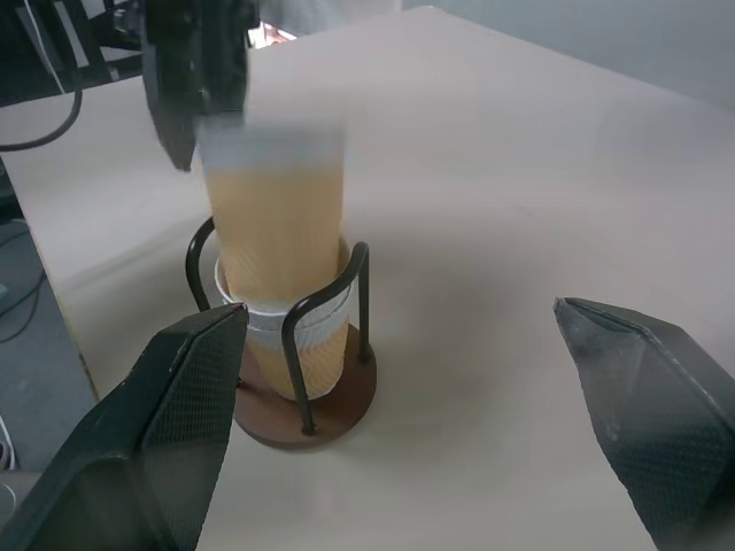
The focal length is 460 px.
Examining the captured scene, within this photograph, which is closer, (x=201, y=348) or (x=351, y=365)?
(x=201, y=348)

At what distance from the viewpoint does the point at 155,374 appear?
6.6cm

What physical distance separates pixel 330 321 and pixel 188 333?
13.5cm

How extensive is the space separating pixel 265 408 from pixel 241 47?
0.20 metres

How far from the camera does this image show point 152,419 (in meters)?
0.06

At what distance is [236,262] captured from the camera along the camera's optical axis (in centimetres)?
20.0

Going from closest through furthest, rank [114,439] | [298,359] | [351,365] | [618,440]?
[114,439]
[618,440]
[298,359]
[351,365]

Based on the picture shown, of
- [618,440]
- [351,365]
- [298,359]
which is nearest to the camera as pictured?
[618,440]

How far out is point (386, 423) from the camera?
0.28 meters

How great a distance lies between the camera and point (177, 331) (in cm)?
7.7

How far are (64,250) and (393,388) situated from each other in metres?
0.31

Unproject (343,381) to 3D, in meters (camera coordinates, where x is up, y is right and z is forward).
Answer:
(-0.067, -0.011, 0.286)

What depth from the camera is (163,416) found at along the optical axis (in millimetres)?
62

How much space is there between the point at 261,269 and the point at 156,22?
0.351 ft

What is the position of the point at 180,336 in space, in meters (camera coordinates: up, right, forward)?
(-0.010, -0.030, 0.075)

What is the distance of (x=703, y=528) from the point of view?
0.205 feet

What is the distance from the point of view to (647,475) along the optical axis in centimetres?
7.2

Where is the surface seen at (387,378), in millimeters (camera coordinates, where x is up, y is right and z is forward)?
(-67, 17, 297)

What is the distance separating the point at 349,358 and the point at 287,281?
110 millimetres

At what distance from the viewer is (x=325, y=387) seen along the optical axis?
26.9cm

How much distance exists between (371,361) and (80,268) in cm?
26.1

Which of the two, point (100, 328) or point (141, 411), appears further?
point (100, 328)
